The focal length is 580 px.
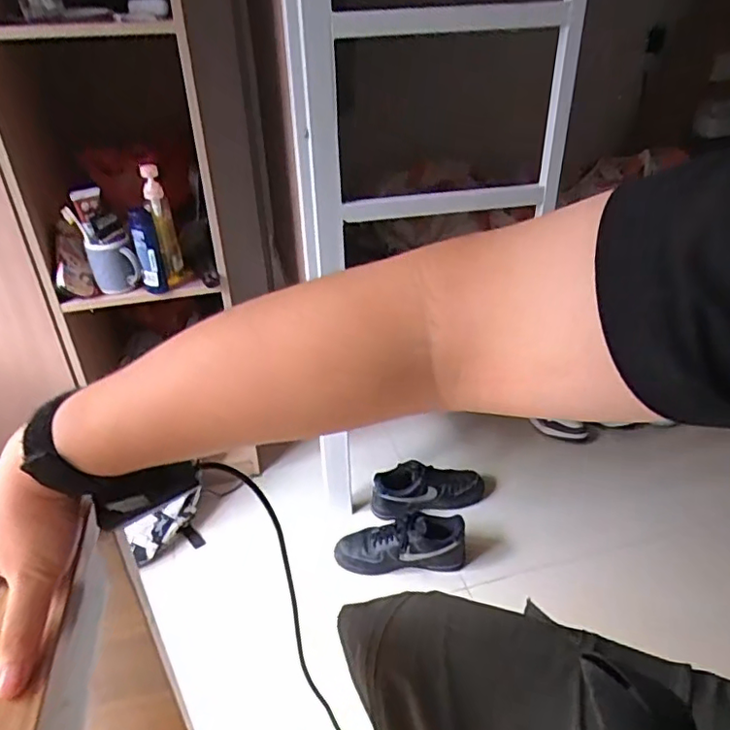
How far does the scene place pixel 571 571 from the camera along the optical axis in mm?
1254

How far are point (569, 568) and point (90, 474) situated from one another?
1163 mm

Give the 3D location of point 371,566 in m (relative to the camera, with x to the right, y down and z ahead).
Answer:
(0.014, 0.446, 1.291)

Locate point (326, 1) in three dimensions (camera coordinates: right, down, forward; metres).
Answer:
(-0.053, -0.498, 0.799)

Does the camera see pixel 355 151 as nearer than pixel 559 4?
No

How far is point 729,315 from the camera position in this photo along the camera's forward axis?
0.696 feet

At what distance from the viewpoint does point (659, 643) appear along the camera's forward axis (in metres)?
1.134

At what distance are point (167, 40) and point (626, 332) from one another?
1049 mm

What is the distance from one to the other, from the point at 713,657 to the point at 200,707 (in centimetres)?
102.4

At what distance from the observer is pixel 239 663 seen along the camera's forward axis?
131.4 centimetres

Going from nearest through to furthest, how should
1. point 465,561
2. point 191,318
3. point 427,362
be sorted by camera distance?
point 427,362
point 465,561
point 191,318

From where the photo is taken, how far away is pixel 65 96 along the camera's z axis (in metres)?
1.161

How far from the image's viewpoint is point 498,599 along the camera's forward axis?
1262mm

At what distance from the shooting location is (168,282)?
124.6cm

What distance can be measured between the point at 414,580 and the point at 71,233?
1.045 m

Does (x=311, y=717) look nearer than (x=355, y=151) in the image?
Yes

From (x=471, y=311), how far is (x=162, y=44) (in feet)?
3.279

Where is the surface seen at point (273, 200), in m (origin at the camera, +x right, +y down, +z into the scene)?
(-0.306, -0.550, 1.947)

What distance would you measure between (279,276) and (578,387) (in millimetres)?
1772

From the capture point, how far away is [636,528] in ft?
4.364

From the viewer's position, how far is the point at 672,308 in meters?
0.220

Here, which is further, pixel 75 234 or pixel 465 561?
pixel 465 561

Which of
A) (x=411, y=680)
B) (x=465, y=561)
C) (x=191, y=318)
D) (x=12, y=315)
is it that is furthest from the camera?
(x=191, y=318)
